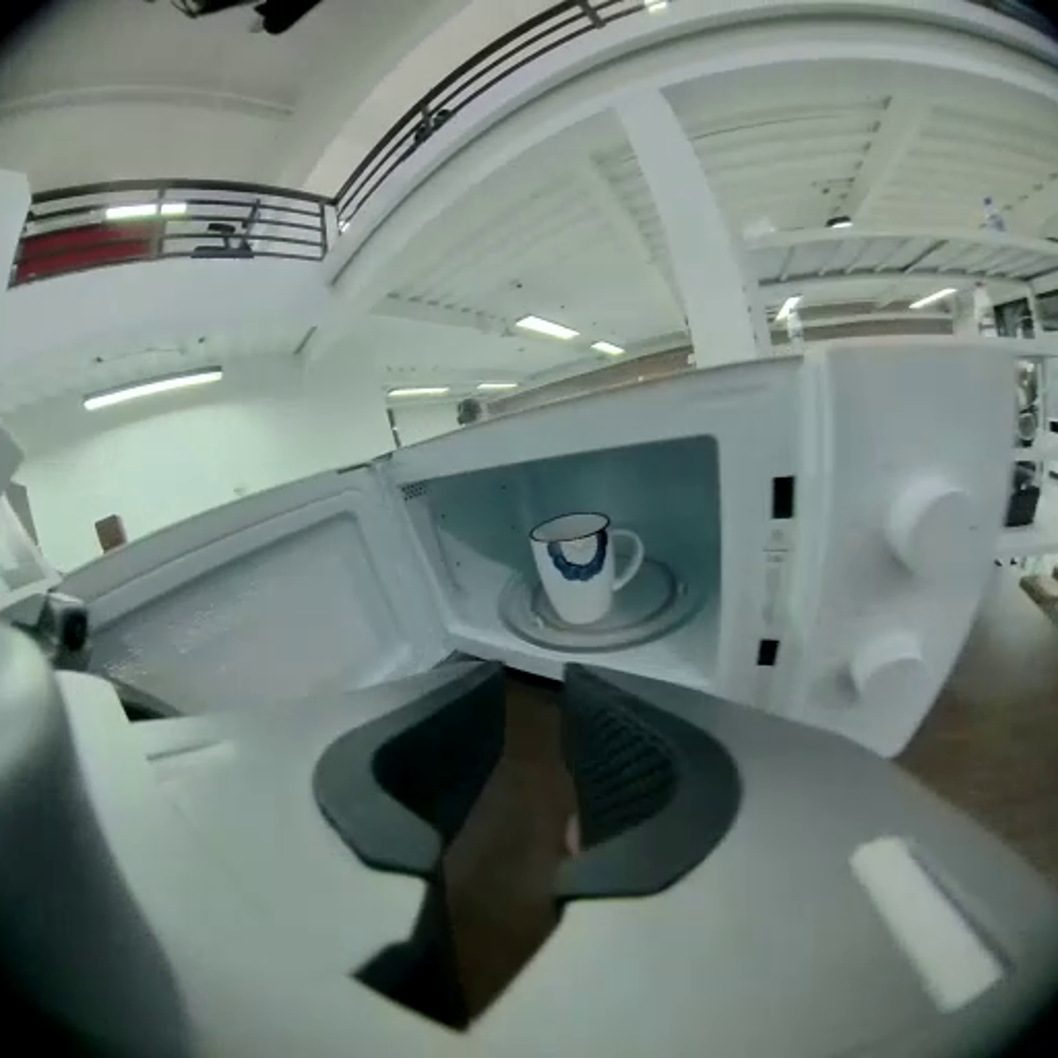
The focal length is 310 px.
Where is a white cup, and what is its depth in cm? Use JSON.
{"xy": [569, 546], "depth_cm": 24.8}
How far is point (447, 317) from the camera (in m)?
2.859
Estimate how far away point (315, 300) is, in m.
1.787
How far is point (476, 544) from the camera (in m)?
0.391
